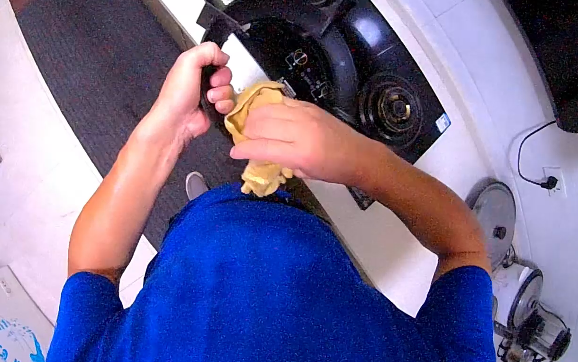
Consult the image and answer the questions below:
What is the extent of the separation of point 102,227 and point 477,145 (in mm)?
1068

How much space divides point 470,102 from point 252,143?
827mm

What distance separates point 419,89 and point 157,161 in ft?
2.561

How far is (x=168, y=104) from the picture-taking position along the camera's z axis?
273 millimetres

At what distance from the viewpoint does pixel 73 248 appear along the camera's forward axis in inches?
11.24

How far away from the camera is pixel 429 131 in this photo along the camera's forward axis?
2.681 ft

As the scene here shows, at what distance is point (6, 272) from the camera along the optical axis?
1.192 metres

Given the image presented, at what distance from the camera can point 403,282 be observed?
32.93 inches

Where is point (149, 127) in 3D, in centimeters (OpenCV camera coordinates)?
(-14.3, -5.4, 27.4)

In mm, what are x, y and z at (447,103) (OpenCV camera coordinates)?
(534, -242, 839)

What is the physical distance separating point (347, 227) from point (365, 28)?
1.853 feet

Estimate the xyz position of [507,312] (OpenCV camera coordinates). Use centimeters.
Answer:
(86.3, 51.0, 80.2)

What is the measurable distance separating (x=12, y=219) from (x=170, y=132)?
1.970m

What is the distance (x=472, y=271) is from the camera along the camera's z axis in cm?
30.6

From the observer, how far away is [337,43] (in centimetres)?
70.4

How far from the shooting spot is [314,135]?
0.920 ft

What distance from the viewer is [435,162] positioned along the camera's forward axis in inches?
32.80
